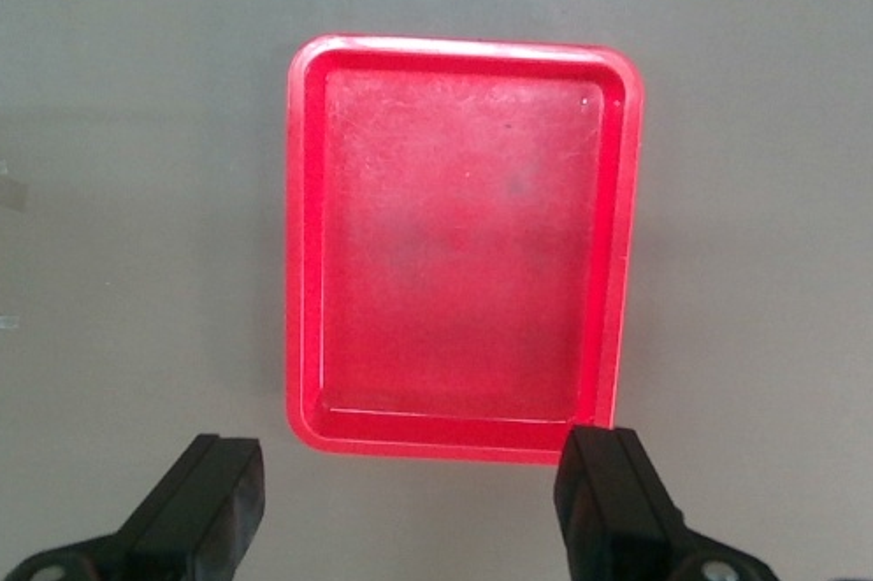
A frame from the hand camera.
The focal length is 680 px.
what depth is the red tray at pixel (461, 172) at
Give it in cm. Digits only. 54.1
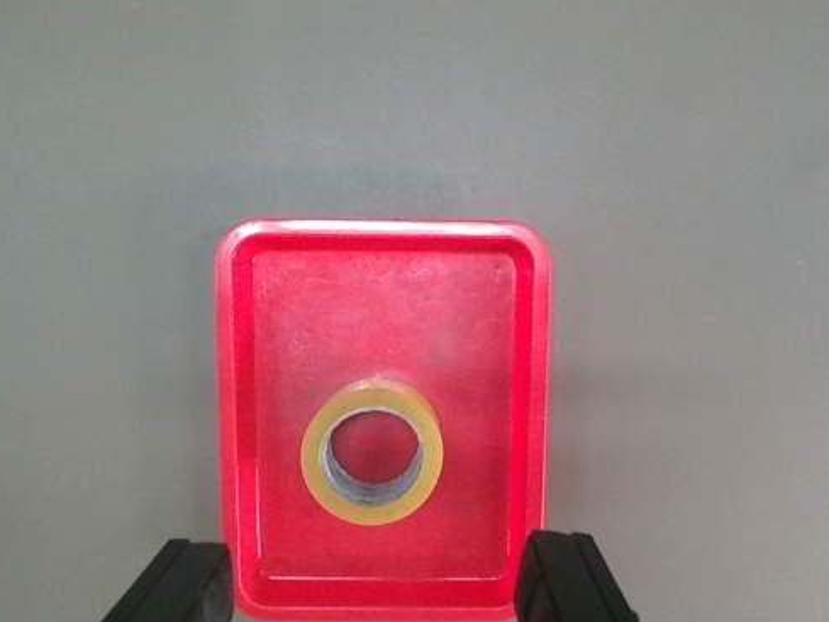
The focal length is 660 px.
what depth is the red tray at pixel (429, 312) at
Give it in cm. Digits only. 54.8
